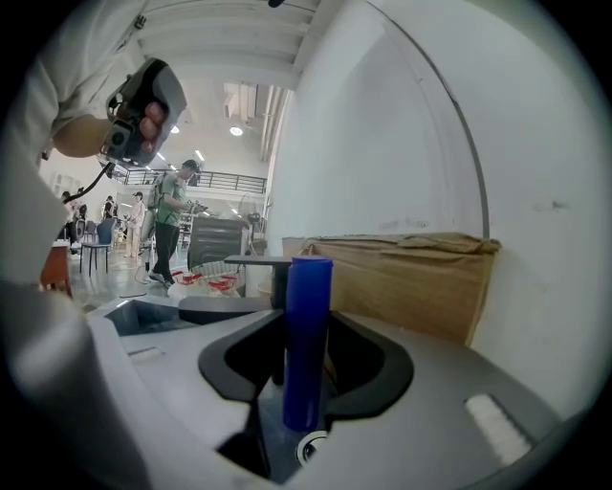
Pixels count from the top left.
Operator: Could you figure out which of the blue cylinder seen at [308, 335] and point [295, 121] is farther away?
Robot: point [295, 121]
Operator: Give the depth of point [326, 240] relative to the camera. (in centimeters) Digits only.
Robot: 23.5
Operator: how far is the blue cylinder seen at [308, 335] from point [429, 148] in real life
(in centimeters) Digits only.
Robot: 21.1
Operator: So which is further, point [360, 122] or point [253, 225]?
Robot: point [253, 225]
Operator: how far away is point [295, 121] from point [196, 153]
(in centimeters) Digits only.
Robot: 741.0
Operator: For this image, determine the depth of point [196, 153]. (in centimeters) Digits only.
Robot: 526.7
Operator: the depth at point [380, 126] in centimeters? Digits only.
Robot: 18.3
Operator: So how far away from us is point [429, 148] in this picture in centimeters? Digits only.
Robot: 11.1
